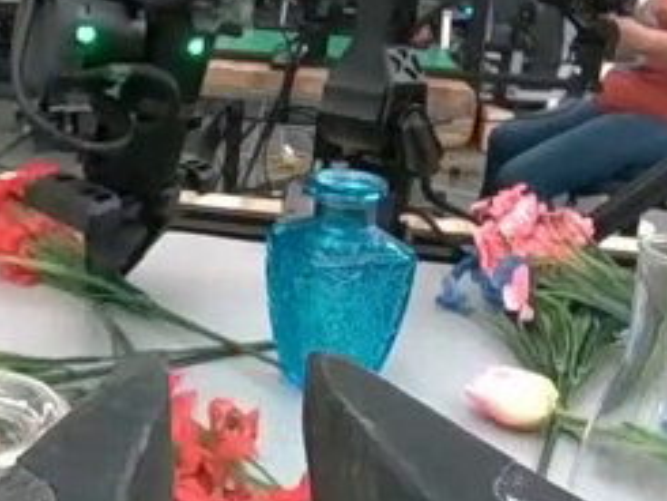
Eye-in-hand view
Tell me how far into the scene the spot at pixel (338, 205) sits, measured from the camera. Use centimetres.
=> ~49.7 cm
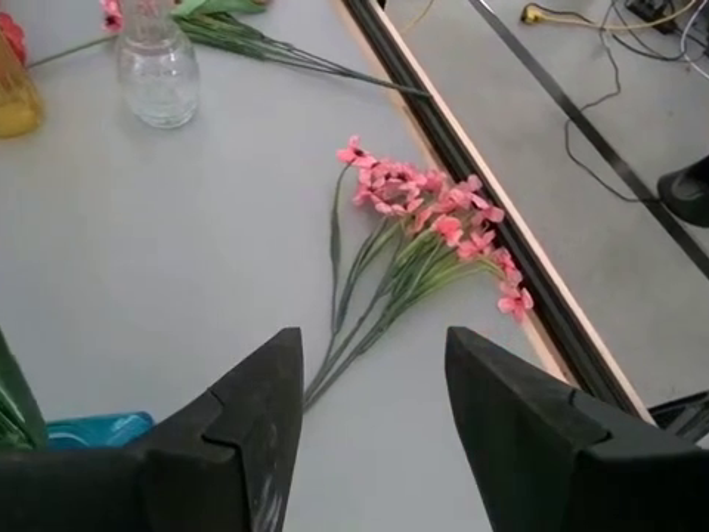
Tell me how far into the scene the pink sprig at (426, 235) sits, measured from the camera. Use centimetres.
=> ~42.6 cm
